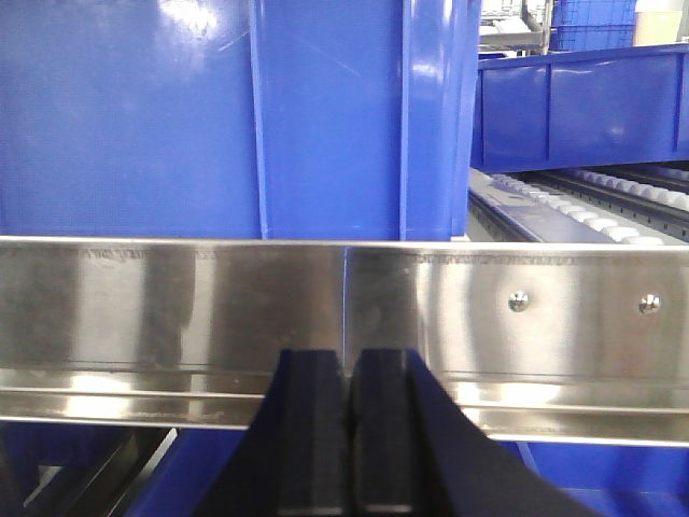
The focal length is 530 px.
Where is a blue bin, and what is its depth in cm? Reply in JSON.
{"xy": [601, 107], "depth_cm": 81.5}
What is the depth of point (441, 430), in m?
0.082
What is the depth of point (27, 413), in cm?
27.3
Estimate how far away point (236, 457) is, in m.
0.080
